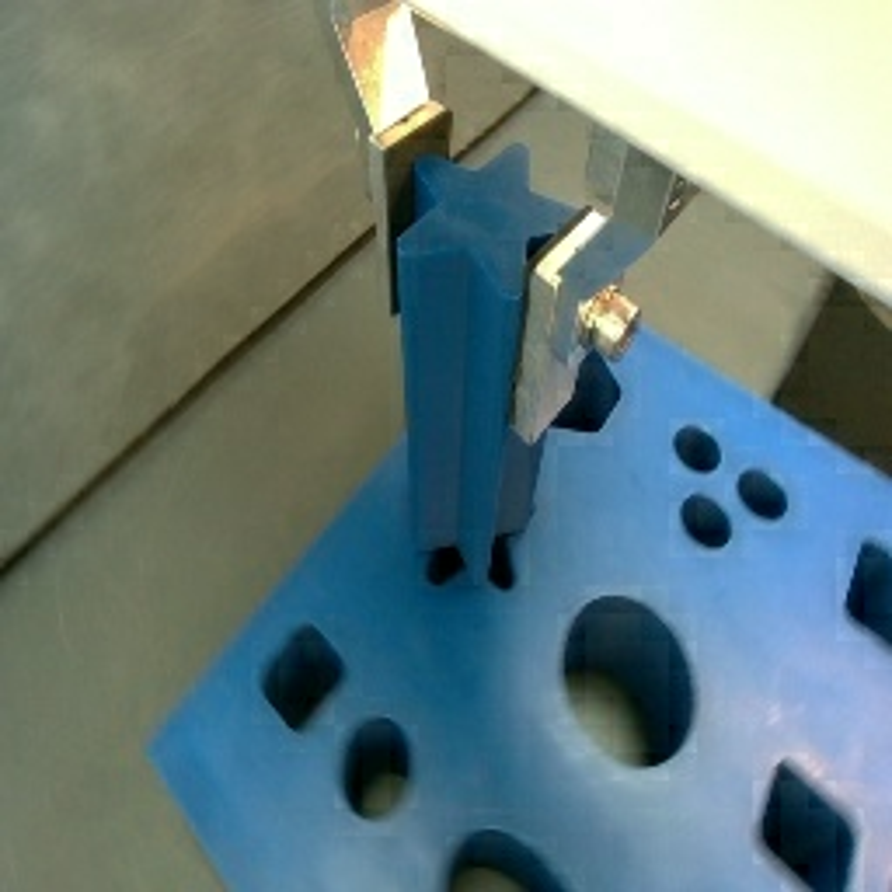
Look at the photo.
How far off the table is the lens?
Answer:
Approximately 223 millimetres
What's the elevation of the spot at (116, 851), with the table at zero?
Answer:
Approximately 0 millimetres
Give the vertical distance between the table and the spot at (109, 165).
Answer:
Approximately 77 millimetres
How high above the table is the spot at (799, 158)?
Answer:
Approximately 189 millimetres
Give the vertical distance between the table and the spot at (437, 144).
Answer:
Approximately 152 millimetres
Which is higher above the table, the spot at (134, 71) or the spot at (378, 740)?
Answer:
The spot at (134, 71)
